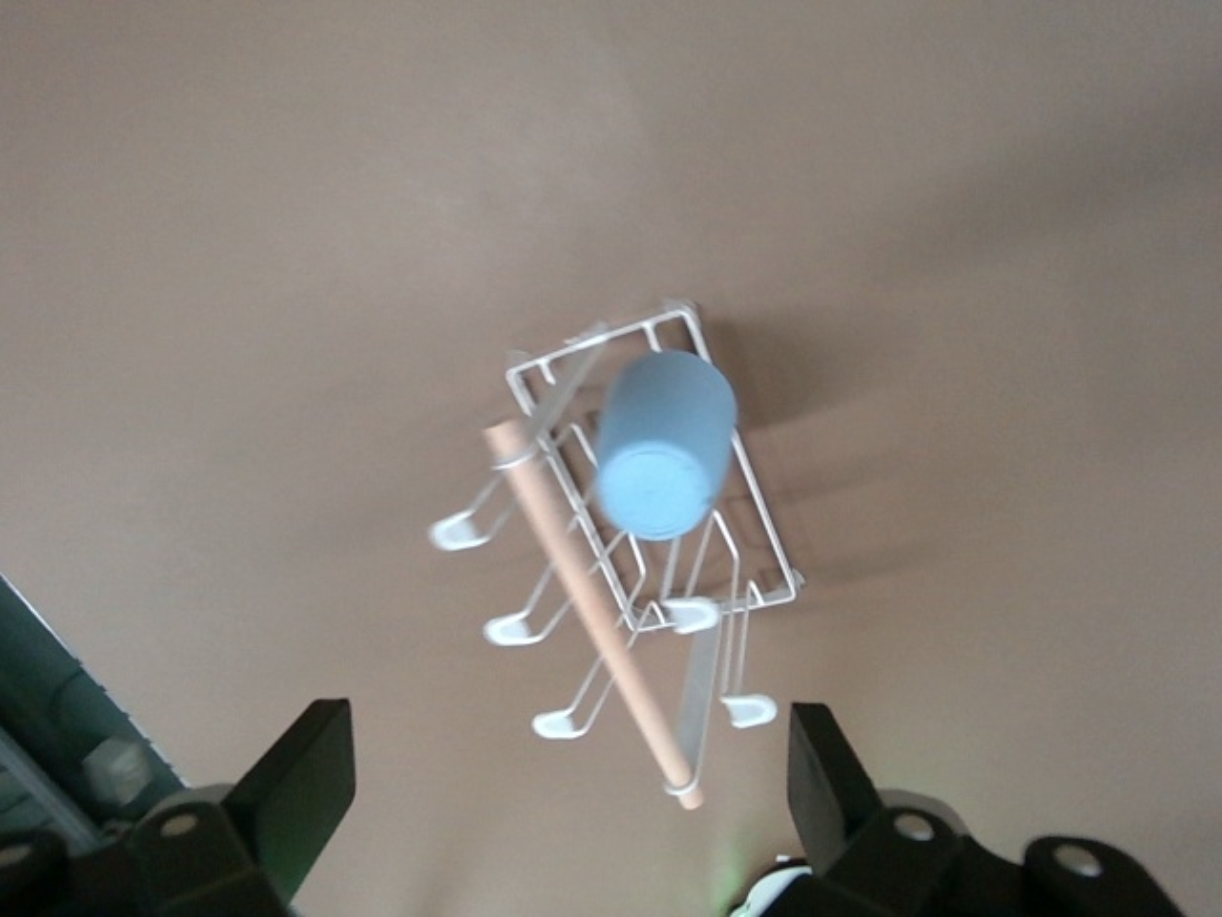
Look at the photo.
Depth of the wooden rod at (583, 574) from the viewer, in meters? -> 0.360 m.
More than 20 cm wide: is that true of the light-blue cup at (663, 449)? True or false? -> False.
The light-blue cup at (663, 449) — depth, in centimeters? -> 33.5 cm.
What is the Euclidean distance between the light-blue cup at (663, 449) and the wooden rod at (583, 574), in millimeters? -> 75 mm.
